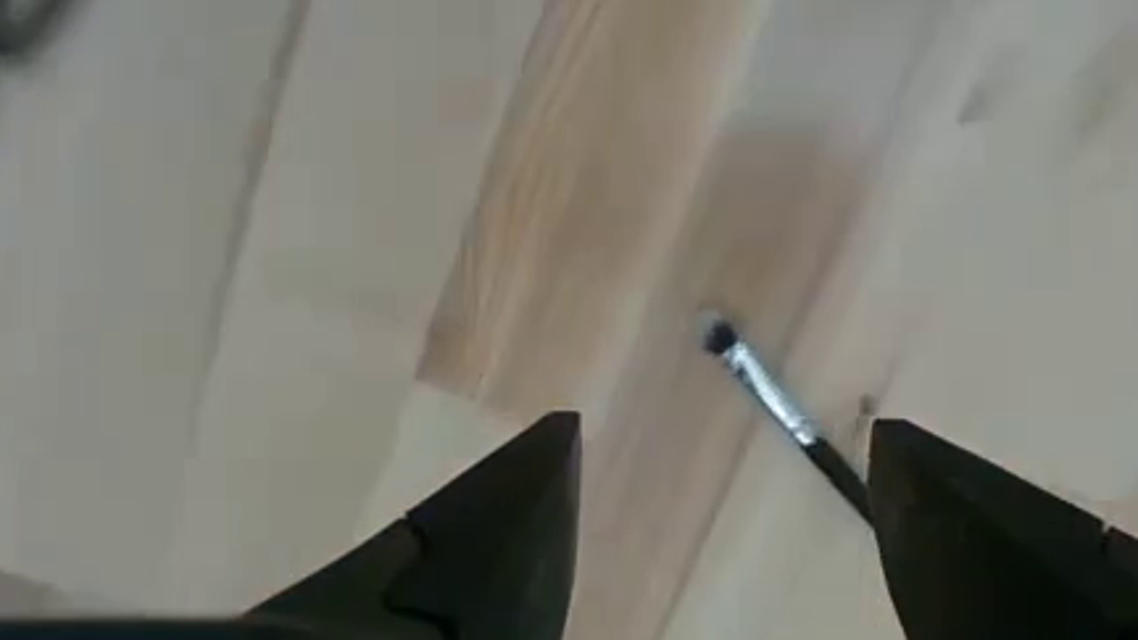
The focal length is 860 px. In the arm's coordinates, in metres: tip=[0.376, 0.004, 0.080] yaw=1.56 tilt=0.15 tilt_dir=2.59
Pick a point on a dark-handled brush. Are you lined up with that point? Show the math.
Dark-handled brush: pixel (720, 341)
Where the gripper would land: (666, 293)
Gap right in the image ≈ 0.013 m
Gap up in the image ≈ -0.012 m
Image right, in the arm's axes = (cos(yaw), sin(yaw)) = (cos(1.56), sin(1.56)) = (0.011, 1.000)
Image up, in the arm's axes = (-sin(yaw), cos(yaw)) = (-1.000, 0.011)
Move = gap right * image right + gap up * image up = 0.013 * (0.011, 1.000) + (-0.012) * (-1.000, 0.011) = (0.012, 0.013) m
New position = tip + move = (0.376, 0.004) + (0.012, 0.013) = (0.388, 0.017) m
Length of the move = sqrt(0.012^2 + 0.013^2) = 0.018 m
Lined up (within 0.02 m)? 0.018 < 0.02, so yes
